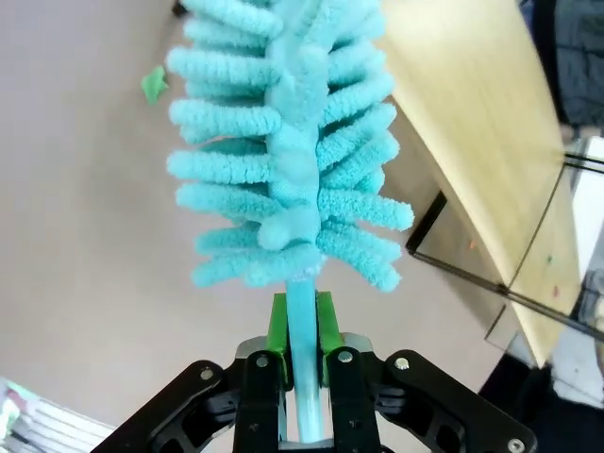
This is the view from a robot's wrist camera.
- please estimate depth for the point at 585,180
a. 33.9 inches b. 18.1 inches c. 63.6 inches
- a
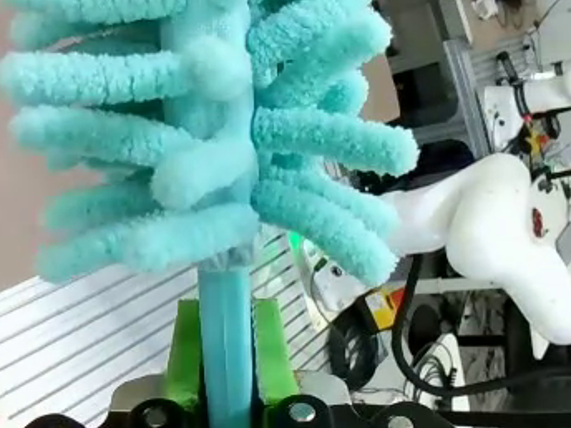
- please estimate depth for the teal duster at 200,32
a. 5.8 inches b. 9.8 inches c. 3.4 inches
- c
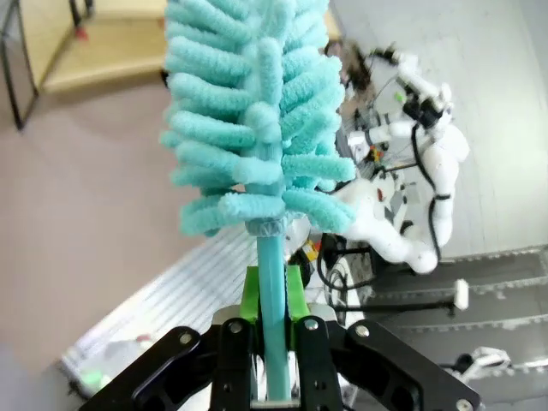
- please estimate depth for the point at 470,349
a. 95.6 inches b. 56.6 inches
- a
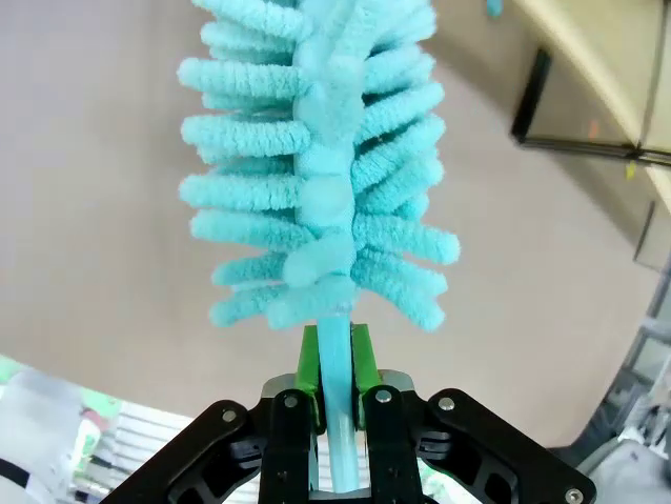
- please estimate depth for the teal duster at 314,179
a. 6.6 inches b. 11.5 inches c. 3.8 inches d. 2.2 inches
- c
